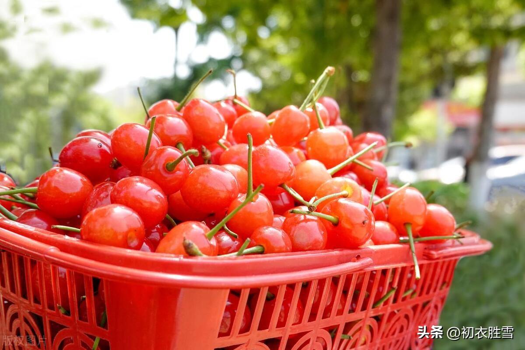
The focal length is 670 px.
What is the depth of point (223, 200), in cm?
24.0
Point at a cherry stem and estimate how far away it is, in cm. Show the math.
Location: (250, 165)
Edges: (249, 195), (250, 133)
Span in the image = sqrt((250 - 249)^2 + (195 - 133)^2) = 62 px
Actual span: about 2.2 cm
Depth = focal length * actual span / span in the image = 670 * 2.2 / 62 = 23.8 cm
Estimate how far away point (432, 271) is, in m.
0.288
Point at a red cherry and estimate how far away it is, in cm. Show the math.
Location: (113, 227)
Edges: (82, 222), (145, 232)
Span in the image = sqrt((145 - 82)^2 + (232 - 222)^2) = 64 px
Actual span: about 2.1 cm
Depth = focal length * actual span / span in the image = 670 * 2.1 / 64 = 22.0 cm
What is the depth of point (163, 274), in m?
0.193
